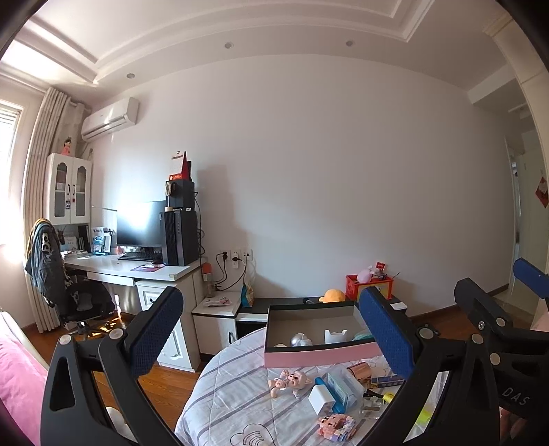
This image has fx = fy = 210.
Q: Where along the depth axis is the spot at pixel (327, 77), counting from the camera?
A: 5.2 ft
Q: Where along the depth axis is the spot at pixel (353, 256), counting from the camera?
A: 5.2 ft
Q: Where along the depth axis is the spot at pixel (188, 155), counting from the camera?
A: 5.4 ft
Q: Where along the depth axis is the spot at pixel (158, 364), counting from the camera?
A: 3.7 ft
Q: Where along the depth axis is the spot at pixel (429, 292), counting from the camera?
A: 5.1 ft
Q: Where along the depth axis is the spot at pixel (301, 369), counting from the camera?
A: 1.3 ft
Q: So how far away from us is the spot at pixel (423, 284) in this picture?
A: 5.1 ft
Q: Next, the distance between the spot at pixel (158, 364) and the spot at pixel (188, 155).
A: 5.5 ft
